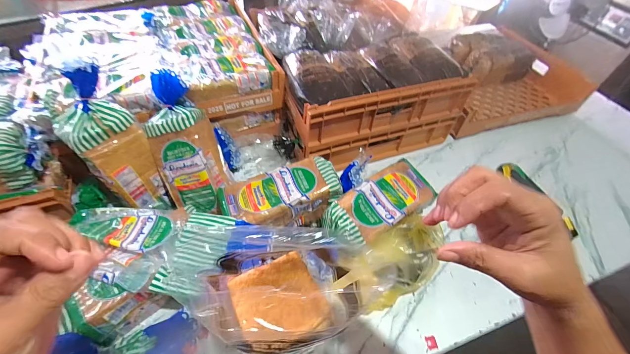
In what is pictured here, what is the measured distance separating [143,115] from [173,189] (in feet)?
0.636

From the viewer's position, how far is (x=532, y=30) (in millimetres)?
1957

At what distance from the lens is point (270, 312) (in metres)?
0.358

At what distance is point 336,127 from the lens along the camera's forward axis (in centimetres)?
69.9

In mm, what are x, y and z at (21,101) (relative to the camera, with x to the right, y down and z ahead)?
(-654, -169, 637)

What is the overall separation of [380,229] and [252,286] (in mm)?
315

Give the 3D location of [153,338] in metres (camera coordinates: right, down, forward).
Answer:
(-0.302, 0.302, 0.535)

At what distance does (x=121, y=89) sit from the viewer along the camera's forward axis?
67.4 centimetres

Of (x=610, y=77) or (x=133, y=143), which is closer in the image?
(x=133, y=143)

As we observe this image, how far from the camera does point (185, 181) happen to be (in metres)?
0.650

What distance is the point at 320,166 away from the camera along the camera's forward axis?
667mm

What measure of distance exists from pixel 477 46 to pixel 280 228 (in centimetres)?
112.4

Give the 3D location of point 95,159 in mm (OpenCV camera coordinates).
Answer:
(-425, -33, 554)

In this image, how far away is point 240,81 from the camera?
0.721 m

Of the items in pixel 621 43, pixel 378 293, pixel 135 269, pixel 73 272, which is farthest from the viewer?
pixel 621 43

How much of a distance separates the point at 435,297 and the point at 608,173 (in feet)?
2.286

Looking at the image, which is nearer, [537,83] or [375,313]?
[375,313]

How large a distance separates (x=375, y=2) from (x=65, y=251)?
1131 mm

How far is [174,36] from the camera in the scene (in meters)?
0.839

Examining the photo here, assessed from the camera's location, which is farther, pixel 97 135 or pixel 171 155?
pixel 171 155

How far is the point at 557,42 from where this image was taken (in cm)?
173.9

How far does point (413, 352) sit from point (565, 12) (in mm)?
2095

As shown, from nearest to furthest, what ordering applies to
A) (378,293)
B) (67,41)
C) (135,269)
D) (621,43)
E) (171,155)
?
(135,269), (378,293), (171,155), (67,41), (621,43)
